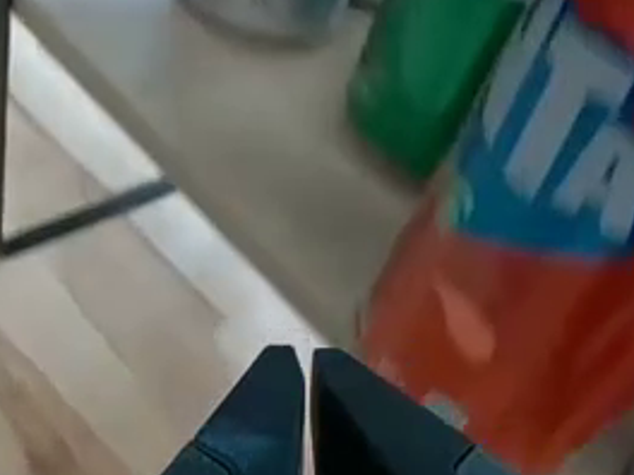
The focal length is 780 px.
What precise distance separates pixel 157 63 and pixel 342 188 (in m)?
0.079

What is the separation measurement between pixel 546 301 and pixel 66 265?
283 mm

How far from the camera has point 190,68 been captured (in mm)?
271

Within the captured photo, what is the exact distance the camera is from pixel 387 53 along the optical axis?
24.4 cm

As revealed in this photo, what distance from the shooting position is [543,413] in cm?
16.3

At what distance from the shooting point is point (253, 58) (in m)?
0.286

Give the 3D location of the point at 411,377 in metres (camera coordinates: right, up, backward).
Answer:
(0.021, -0.032, -0.179)

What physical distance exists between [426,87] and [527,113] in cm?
9.8

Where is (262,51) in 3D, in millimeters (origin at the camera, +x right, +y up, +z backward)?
(-21, 69, -291)

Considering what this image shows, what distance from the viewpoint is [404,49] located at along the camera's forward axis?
23.6 cm

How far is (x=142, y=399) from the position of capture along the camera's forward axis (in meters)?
0.341

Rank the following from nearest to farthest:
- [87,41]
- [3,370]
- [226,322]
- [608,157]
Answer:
[608,157], [87,41], [3,370], [226,322]

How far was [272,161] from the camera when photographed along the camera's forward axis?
0.249 m

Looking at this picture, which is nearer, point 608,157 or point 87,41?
point 608,157

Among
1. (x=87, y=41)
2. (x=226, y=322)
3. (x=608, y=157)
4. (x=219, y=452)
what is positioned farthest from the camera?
(x=226, y=322)

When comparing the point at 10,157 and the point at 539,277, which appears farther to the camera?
the point at 10,157

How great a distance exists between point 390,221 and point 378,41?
0.056 meters

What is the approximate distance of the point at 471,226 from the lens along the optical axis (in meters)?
0.156

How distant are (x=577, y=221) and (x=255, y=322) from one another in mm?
270

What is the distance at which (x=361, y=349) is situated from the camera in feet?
0.661

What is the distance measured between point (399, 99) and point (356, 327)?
3.00 inches

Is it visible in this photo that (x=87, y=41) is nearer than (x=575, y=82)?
No

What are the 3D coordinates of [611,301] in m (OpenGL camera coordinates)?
(0.051, -0.011, -0.141)
